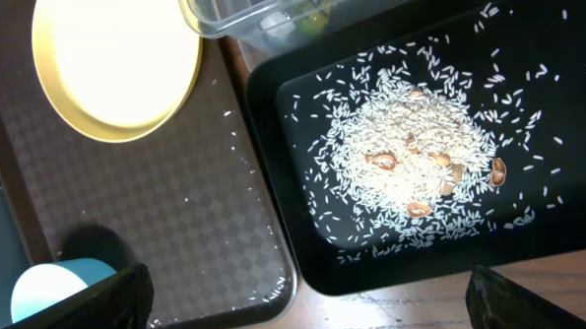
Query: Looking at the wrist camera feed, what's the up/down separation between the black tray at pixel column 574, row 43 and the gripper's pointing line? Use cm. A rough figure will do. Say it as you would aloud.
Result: Six centimetres up
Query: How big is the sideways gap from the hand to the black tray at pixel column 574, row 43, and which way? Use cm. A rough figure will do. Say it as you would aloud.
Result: Eighteen centimetres right
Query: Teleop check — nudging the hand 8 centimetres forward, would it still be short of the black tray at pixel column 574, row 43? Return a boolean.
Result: True
